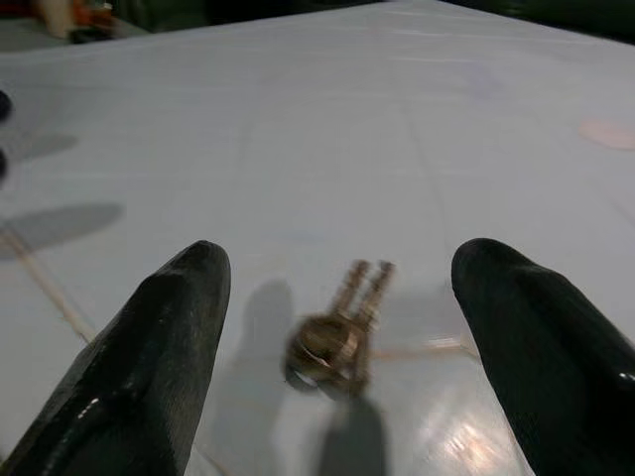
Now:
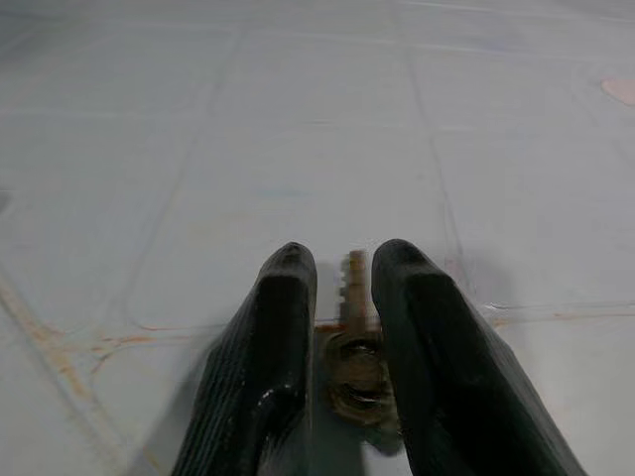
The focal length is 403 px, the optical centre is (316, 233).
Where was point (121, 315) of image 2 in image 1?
hidden
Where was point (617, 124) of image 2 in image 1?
[595, 162]
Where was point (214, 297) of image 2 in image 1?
[273, 327]
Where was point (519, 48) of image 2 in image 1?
[504, 96]
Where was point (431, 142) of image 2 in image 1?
[436, 186]
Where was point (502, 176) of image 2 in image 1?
[500, 213]
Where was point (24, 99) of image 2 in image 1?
[87, 164]
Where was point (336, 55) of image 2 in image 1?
[346, 111]
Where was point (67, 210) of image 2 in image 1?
[140, 259]
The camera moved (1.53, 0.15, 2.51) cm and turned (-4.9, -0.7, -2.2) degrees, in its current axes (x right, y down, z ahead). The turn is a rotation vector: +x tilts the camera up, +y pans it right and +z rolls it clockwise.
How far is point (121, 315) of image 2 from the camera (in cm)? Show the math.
In image 1: hidden, so can't triangulate
Estimated depth ≈ 11.0 cm
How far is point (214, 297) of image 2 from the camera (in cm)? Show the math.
In image 1: (273, 327)
Lens distortion: small
With the camera's turn undone = (273, 327) rotated by (4.9, 0.7, 2.2) degrees = (276, 290)
Parallax in x = 276 − 214 = 62 px
Pixels from centre = 276 − 316 = -40 px
Depth = (focal length × move right − pixels from centre × move ahead) ÷ parallax = (403 × 1.53 − (-40) × 2.51) ÷ 62 = (616.59 − (-100.4)) ÷ 62 = 716.99 ÷ 62 = 11.6 cm
